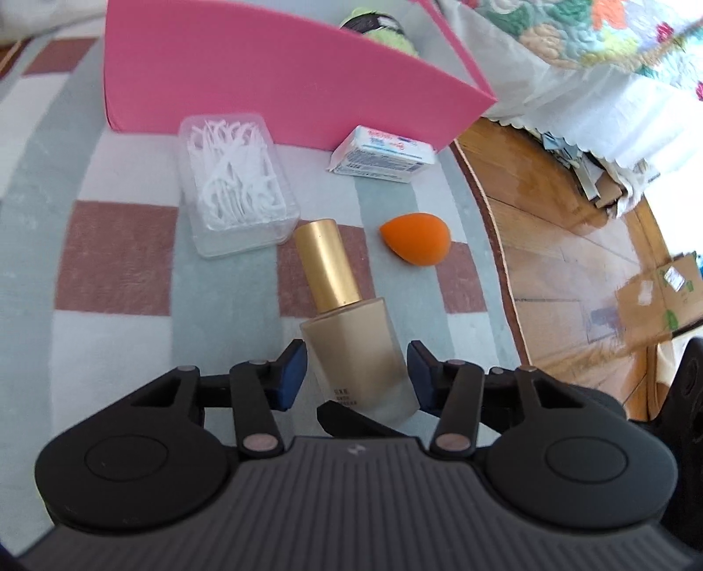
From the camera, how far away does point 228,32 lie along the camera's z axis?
0.133m

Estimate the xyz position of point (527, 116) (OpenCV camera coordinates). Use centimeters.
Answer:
(32.8, -29.5, 50.8)

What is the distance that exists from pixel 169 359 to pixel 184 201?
0.315 feet

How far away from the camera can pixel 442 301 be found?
0.255 m

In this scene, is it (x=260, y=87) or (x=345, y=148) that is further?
(x=345, y=148)

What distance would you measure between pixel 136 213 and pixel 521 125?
634 mm

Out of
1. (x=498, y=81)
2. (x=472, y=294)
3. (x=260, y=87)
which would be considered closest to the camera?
(x=260, y=87)

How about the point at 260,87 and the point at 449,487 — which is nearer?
the point at 449,487

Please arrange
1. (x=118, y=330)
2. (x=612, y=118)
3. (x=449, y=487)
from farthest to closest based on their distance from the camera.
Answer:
(x=612, y=118), (x=118, y=330), (x=449, y=487)

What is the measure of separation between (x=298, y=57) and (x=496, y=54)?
1.057 feet

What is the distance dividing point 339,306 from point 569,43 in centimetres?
45.1

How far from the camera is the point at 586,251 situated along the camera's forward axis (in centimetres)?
52.6

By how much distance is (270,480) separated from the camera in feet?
0.160

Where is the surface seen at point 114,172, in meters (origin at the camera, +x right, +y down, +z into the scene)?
(-0.153, -0.064, 0.162)

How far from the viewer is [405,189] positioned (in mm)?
289

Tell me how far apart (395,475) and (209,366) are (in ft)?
0.433

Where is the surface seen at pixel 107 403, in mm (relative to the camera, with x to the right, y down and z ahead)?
(-121, 65, 118)

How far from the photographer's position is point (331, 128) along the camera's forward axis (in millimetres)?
232

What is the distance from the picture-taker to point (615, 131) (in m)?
0.437

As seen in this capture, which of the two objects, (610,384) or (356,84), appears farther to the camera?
(610,384)

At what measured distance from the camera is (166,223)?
0.170 m

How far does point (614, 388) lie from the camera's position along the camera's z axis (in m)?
0.402

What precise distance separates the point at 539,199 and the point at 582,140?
0.679 ft
